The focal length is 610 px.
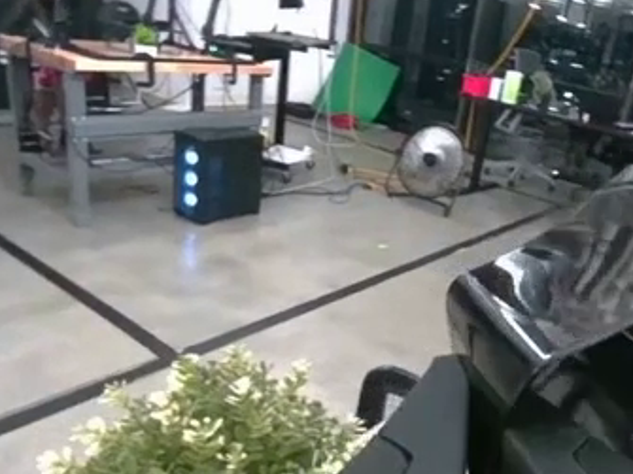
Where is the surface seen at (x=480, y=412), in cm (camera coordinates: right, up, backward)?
(2.3, -2.5, -8.3)

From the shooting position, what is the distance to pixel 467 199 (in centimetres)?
460.2

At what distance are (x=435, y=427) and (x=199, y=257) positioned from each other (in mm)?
3135

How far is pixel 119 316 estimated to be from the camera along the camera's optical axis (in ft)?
8.337

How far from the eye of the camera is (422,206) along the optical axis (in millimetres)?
4307

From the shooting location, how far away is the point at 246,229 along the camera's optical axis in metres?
3.587

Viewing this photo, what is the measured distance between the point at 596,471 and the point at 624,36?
15.111 feet

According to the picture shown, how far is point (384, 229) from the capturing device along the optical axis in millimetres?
3799

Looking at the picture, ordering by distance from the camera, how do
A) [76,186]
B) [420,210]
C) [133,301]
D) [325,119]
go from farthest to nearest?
1. [325,119]
2. [420,210]
3. [76,186]
4. [133,301]

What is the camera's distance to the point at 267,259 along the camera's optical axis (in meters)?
3.201

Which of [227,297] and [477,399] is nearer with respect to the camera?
[477,399]

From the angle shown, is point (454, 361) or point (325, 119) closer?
point (454, 361)

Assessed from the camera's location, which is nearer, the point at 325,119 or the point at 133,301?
the point at 133,301

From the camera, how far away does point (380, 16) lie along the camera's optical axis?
5137 mm

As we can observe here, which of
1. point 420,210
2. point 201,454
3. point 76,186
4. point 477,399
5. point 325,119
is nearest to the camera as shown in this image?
point 477,399

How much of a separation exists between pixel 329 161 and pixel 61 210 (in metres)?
1.941

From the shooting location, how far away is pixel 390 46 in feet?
16.813

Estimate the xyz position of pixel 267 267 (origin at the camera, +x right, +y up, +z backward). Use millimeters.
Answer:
(-232, -155, -3121)

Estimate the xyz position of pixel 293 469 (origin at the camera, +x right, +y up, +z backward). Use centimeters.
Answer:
(-1.2, -12.6, -33.0)

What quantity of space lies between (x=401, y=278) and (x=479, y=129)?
163.8cm

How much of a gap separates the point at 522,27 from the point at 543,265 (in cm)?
466.5

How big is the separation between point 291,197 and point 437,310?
173.9 centimetres

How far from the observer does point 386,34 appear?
5134 mm
